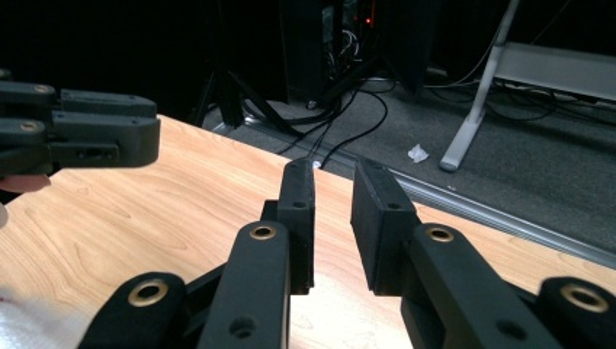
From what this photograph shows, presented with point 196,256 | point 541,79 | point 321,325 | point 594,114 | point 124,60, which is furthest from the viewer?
point 594,114

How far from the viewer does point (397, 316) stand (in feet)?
0.904

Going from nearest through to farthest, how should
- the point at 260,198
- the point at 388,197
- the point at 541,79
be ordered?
the point at 388,197, the point at 260,198, the point at 541,79

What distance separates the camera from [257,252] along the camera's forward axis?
0.065 meters

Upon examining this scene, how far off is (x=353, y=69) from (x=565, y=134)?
1.048 m

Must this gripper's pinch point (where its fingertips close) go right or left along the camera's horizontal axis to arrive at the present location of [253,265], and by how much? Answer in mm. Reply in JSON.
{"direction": "left", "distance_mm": 19}

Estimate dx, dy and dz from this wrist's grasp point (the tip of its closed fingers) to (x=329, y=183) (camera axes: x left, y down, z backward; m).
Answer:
(-0.019, 0.003, -0.287)

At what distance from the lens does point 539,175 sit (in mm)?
1208

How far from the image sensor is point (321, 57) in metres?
1.426

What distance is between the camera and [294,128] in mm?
1569

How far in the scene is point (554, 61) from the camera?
1.164m

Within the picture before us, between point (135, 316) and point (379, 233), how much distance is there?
5.4 centimetres

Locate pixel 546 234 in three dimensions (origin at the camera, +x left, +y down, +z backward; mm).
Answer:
(-775, 192, -1008)

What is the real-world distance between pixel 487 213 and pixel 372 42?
3.995 feet

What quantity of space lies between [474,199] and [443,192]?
0.348 feet

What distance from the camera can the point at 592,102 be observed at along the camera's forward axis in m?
1.496

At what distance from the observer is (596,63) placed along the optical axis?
43.40 inches

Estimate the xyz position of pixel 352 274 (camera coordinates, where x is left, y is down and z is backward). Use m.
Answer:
(-0.045, 0.096, -0.308)

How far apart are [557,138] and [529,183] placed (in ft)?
1.163

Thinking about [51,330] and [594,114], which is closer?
[51,330]

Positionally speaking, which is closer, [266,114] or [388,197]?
[388,197]

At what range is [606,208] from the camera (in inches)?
42.24

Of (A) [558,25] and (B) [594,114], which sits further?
(B) [594,114]

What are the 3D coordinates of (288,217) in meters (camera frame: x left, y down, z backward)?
(0.004, 0.010, -0.077)

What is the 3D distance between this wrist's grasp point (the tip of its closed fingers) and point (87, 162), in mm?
110

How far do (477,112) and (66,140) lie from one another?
1540mm

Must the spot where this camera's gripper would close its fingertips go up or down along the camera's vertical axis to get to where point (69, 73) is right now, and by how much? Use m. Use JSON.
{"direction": "up", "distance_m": 0.324}
